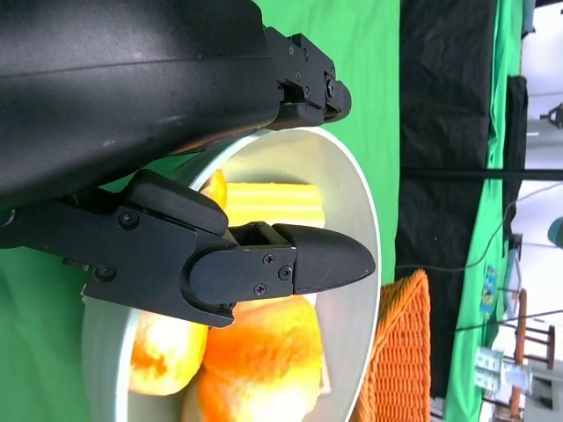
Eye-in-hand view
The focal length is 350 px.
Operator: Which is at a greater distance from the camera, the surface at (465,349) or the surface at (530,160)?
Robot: surface at (530,160)
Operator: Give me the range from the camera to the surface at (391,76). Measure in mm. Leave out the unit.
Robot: 495
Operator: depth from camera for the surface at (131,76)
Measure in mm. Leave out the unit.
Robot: 63
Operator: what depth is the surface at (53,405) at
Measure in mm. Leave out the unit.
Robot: 168
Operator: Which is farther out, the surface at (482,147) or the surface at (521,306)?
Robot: surface at (521,306)
